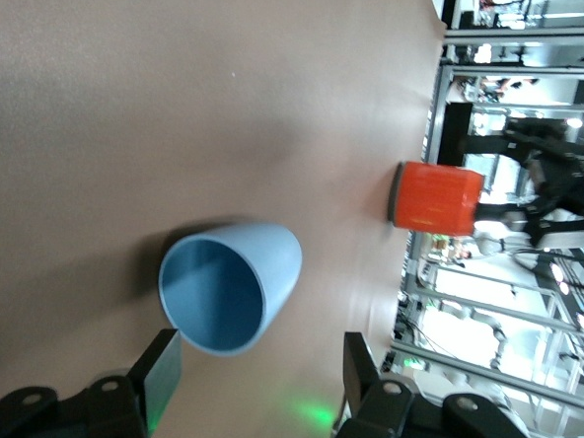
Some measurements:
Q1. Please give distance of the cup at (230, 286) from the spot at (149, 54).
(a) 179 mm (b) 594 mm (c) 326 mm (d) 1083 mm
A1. (a)

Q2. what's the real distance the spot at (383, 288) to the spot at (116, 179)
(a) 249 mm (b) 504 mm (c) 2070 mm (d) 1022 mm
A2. (d)

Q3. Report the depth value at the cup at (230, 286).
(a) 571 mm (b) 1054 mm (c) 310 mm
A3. (c)

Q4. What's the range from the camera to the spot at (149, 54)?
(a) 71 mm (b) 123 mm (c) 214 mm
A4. (c)

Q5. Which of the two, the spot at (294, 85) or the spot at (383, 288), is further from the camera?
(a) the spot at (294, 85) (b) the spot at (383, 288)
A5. (b)

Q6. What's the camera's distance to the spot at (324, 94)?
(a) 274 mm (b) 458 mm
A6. (b)

